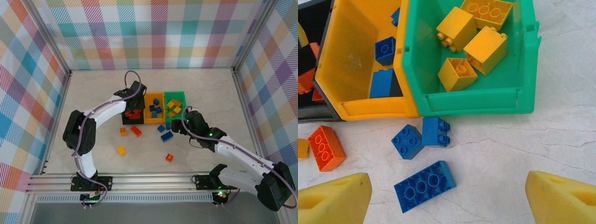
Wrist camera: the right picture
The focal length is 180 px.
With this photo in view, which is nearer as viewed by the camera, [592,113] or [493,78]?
[592,113]

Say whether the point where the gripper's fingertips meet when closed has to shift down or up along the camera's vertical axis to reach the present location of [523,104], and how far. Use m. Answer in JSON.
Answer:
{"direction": "up", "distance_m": 0.043}

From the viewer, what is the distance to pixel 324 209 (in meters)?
0.060

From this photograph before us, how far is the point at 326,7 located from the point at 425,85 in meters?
0.220

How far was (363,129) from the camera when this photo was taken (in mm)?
278

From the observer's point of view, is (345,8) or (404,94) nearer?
(404,94)

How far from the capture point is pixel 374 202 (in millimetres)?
240

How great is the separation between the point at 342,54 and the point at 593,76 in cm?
30.2

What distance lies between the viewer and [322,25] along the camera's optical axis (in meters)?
0.315

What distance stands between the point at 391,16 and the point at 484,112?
0.204 meters

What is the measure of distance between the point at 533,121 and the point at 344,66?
24.9 cm

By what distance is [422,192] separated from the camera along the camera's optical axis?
0.647 ft

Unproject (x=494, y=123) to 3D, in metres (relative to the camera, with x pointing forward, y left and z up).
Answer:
(0.213, -0.058, -0.013)

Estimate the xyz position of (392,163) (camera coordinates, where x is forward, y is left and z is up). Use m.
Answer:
(0.245, 0.070, -0.068)

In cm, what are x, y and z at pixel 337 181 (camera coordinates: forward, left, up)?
(8.0, 4.7, -3.0)

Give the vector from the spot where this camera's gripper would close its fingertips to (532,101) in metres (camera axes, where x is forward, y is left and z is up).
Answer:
(0.076, -0.079, 0.045)

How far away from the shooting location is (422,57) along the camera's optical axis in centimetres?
19.9

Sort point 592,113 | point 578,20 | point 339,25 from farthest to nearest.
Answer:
point 339,25, point 578,20, point 592,113

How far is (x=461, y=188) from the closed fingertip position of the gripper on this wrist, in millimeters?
126

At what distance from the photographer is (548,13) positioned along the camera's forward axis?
8.83 inches

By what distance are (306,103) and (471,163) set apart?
29.3 centimetres

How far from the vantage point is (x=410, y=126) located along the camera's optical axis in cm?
23.1

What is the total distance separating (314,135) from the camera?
0.281 meters

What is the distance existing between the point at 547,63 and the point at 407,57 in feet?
0.518

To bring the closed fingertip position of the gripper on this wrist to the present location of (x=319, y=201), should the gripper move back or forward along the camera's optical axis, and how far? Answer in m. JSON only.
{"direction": "back", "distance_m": 0.023}

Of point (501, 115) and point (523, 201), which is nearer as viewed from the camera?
point (523, 201)

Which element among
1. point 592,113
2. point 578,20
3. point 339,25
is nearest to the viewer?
point 592,113
